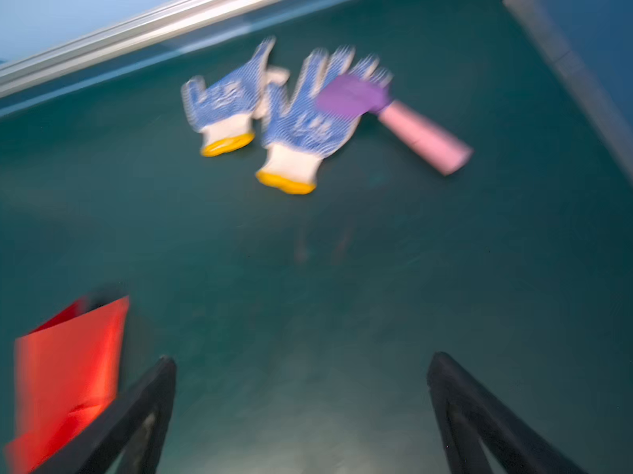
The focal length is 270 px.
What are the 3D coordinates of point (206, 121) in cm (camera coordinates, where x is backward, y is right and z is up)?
(-36.8, -16.1, 15.9)

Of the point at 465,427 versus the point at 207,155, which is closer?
the point at 465,427

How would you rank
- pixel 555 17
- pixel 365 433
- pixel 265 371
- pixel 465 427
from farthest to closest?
pixel 555 17 → pixel 265 371 → pixel 365 433 → pixel 465 427

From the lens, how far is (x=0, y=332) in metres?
0.329

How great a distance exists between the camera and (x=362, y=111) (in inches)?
12.51

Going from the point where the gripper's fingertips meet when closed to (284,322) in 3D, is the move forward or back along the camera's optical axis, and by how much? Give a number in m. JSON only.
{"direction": "forward", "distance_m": 0.185}

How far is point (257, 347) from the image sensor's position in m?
0.277

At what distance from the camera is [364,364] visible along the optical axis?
0.260 metres

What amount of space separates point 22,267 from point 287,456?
43.9 cm

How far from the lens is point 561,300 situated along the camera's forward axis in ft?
0.836

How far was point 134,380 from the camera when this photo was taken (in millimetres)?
285

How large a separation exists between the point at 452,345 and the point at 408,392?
0.183ft

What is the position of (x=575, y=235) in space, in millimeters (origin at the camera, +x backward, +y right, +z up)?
(-269, 241, 2)

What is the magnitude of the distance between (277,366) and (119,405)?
0.704 feet

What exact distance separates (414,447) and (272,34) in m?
0.529

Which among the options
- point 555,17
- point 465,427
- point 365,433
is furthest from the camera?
point 555,17

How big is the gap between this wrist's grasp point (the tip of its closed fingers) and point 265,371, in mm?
196

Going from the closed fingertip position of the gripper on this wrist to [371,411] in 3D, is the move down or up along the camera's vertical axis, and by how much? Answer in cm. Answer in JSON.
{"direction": "down", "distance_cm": 9.9}

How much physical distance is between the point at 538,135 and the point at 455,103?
0.299 ft

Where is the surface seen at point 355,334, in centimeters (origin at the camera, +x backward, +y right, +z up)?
(-26.9, 3.7, -8.8)

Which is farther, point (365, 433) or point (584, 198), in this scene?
point (584, 198)

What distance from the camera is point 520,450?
2.58 inches

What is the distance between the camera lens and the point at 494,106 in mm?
320

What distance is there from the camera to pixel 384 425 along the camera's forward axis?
0.244m

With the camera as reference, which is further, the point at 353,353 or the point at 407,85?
the point at 407,85

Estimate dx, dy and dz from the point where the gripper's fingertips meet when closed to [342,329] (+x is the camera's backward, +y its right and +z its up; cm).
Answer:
(-17.5, 3.3, -4.0)

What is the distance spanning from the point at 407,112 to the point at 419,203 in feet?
0.332
